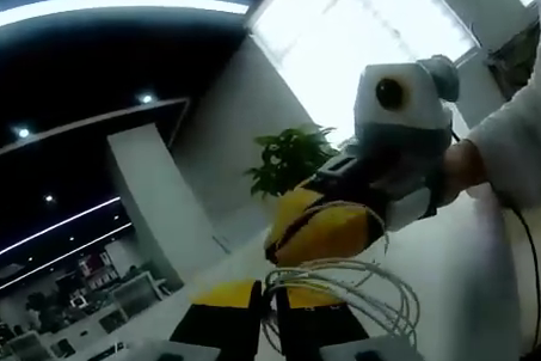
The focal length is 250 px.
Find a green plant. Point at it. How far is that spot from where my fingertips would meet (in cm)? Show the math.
Where the fingertips would meet: pixel (258, 261), depth ≈ 12.4 cm
Green plant: pixel (294, 153), depth ≈ 88.2 cm
Forward = object depth - fingertip depth = 88.2 - 12.4 = 75.8 cm
Right of the fingertips ≈ 11.0 cm
Down from the fingertips ≈ -8.6 cm
Total distance = √(forward² + right² + down²) = √(75.8² + 11.0² + (-8.6)²) = 77.1 cm
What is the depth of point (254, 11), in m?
2.302
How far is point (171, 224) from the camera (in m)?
2.709
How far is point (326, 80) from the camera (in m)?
2.156
